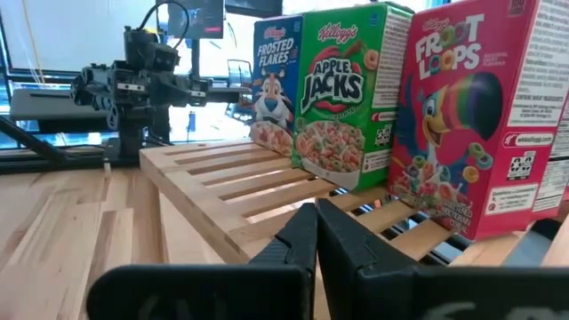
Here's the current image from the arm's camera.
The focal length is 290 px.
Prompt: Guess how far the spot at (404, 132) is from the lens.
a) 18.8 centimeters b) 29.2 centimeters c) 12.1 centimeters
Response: a

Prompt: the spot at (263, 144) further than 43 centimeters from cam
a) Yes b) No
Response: b

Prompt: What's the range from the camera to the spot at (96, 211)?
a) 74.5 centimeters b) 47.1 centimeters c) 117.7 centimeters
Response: b

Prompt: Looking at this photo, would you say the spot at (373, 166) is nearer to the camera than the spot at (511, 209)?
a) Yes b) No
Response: b

